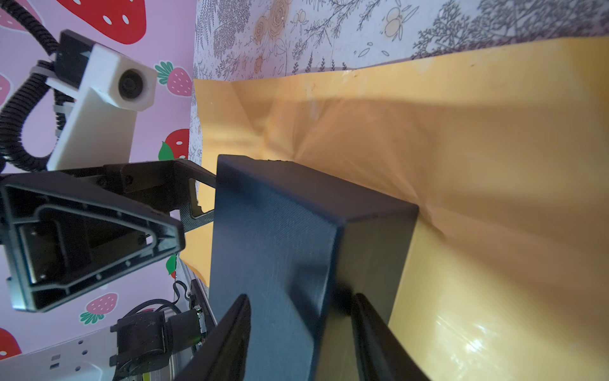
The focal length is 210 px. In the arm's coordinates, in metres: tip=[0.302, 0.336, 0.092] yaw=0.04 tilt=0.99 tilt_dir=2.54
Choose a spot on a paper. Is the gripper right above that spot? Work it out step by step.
Paper: pixel (474, 134)
Spot straight below the gripper: (298, 307)
Offset right in the image ≈ 0.051 m
Offset up in the image ≈ 0.074 m
Image right, in the arm's axes = (cos(yaw), sin(yaw)) = (cos(0.04), sin(0.04)) = (0.999, 0.040)
Image up, in the arm's axes = (-sin(yaw), cos(yaw)) = (-0.040, 0.999)
Move = offset right × image right + offset up × image up = 0.051 × (0.999, 0.040) + 0.074 × (-0.040, 0.999) = (0.048, 0.076) m
New position = tip + move = (0.302, 0.336) + (0.048, 0.076) = (0.350, 0.412) m
Length of the move = √(0.048² + 0.076²) = 0.090 m
Lined up (within 0.02 m)? 0.090 ≥ 0.02, so no
